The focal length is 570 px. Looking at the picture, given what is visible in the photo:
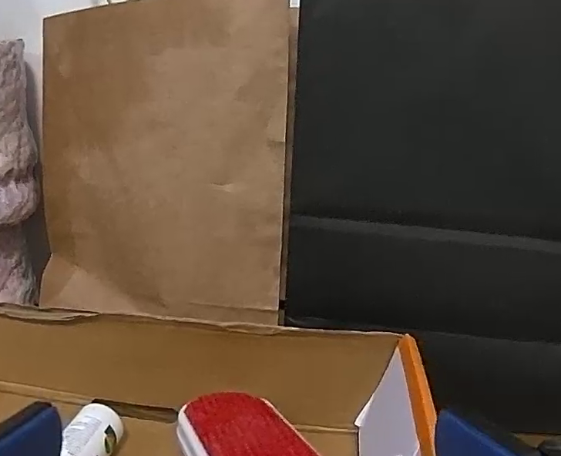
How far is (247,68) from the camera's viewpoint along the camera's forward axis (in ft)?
1.21

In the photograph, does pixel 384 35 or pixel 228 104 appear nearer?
pixel 384 35

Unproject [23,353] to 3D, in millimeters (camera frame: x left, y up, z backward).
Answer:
(169, -81, -344)

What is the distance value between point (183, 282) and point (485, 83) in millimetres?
237

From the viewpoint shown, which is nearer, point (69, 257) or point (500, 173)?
point (500, 173)

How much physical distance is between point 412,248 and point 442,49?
11.5cm

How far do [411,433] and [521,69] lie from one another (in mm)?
202

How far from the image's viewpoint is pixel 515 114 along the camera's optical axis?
29.9 cm

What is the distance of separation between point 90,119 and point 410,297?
10.29 inches

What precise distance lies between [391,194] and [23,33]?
0.35m

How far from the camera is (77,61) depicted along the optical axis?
1.338 feet

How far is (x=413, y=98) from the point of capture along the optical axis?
1.016ft

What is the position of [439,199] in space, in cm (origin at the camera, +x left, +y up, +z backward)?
(-9.1, 1.7, -31.8)

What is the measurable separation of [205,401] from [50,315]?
0.366ft

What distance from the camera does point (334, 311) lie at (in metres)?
0.34

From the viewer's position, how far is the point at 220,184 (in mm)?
379

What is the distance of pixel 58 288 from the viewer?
0.44 m

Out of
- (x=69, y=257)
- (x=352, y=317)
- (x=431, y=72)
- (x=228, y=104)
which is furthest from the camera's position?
(x=69, y=257)

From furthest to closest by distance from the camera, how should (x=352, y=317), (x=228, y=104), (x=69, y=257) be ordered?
(x=69, y=257)
(x=228, y=104)
(x=352, y=317)

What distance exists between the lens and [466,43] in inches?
11.68

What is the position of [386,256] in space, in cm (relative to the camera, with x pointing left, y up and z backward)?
(-6.2, -1.6, -33.0)

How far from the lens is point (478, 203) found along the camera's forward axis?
0.31 metres

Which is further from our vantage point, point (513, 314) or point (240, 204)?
point (240, 204)
